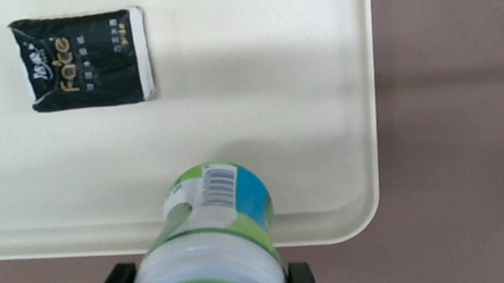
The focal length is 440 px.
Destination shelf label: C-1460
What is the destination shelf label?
The destination shelf label is C-1460.
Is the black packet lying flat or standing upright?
Flat
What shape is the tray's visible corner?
Rounded
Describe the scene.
A pale tray sits on a brownish-mauve surface, with a dark packet near its upper left. At the bottom of the view, a white, green and blue container with a barcode is between the dark tips of the gripper.
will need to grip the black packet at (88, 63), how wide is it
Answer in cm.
7.2 cm
